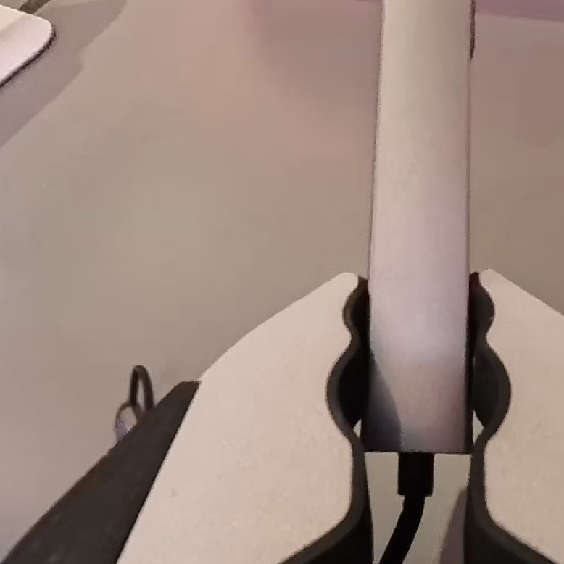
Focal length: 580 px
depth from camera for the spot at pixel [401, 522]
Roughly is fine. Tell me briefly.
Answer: About 13 centimetres.
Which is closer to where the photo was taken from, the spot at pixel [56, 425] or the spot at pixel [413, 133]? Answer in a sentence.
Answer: The nearer one is the spot at pixel [413, 133].
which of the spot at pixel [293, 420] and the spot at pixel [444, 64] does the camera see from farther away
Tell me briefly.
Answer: The spot at pixel [444, 64], I'd say.
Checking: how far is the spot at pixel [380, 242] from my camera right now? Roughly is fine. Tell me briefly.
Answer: About 12 centimetres.
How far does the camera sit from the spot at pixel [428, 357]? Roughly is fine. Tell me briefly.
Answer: Roughly 11 centimetres from the viewpoint.
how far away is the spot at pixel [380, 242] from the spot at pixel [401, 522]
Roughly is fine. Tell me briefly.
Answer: Somewhere around 6 centimetres.
